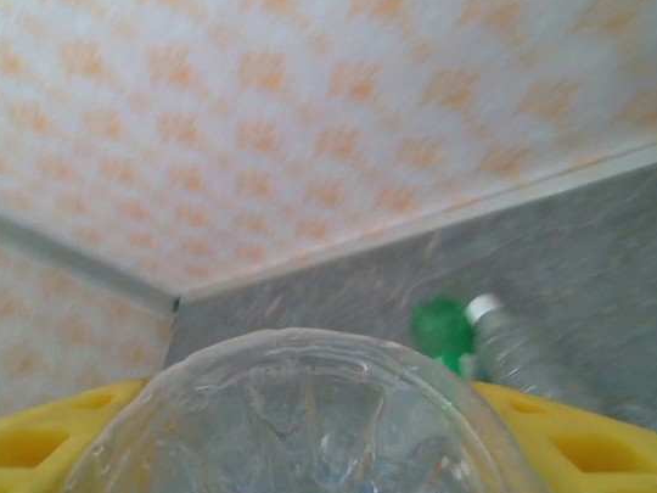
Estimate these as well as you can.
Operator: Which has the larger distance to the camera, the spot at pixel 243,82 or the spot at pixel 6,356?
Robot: The spot at pixel 6,356.
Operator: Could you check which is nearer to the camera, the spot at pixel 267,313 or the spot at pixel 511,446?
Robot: The spot at pixel 511,446.
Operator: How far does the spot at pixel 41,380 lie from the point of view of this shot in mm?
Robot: Roughly 772 mm.
